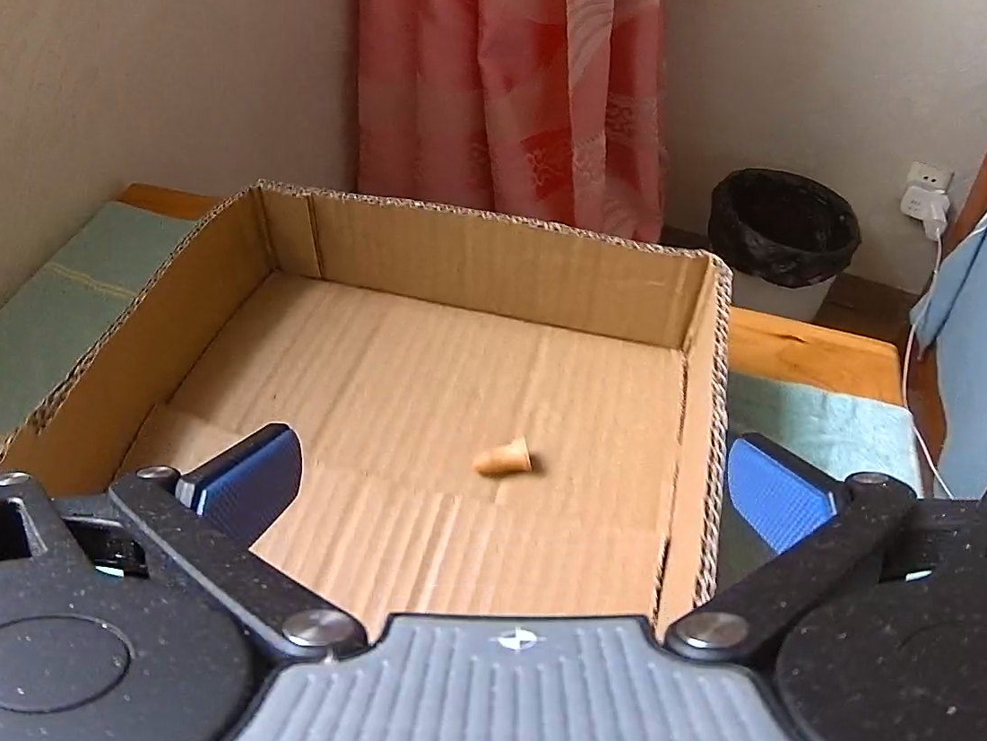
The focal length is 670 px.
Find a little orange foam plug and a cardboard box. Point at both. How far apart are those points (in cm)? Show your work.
Little orange foam plug: pixel (505, 459), depth ≈ 28.4 cm
Cardboard box: pixel (503, 239), depth ≈ 33.1 cm
Difference across the image ≈ 9.8 cm
Depth difference = 33.1 - 28.4 = 4.7 cm
Total distance = √(difference across the image² + depth difference²) = √(9.8² + 4.7²) = 10.9 cm
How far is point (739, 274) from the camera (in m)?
1.015
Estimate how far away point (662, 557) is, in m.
0.247
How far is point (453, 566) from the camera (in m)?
0.247
